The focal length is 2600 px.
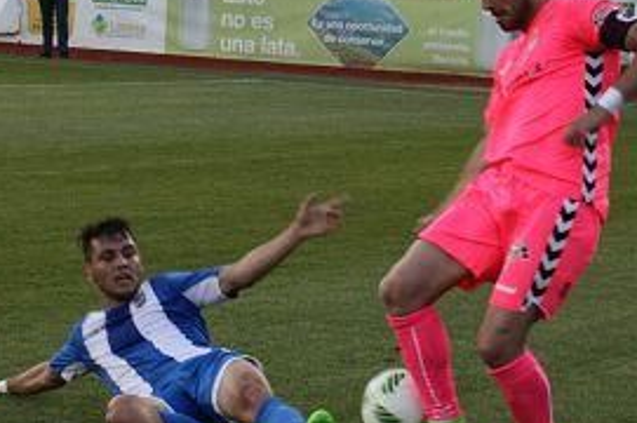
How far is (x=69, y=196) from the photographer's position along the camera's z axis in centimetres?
1670

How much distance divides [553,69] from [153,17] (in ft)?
85.9

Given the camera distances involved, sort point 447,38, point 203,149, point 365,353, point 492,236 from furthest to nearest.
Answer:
1. point 447,38
2. point 203,149
3. point 365,353
4. point 492,236

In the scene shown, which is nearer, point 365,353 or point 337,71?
point 365,353

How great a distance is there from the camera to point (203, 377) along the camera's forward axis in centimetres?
875

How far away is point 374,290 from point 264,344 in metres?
2.01

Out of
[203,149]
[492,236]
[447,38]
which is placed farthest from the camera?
[447,38]

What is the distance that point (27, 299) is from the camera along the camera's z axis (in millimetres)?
12089

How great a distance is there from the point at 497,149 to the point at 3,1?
89.3ft

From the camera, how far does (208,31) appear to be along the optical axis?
33596 millimetres

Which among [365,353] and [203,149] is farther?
[203,149]

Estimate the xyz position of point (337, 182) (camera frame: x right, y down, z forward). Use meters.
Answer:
(0.14, -0.21, 18.84)

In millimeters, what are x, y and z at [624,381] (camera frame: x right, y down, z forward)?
(1231, 687, 10587)

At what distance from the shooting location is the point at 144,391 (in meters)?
8.84

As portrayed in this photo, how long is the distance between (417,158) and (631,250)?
5838mm

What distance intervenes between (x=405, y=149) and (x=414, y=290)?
45.3 feet

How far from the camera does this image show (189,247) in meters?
14.3

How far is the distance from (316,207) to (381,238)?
6921mm

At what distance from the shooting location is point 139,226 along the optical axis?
1518cm

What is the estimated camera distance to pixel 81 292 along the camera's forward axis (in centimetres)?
1242

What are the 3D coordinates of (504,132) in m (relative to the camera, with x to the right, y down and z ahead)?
(0.58, -0.25, 8.18)

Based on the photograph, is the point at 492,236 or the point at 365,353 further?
the point at 365,353

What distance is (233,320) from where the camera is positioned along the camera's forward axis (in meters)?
11.7
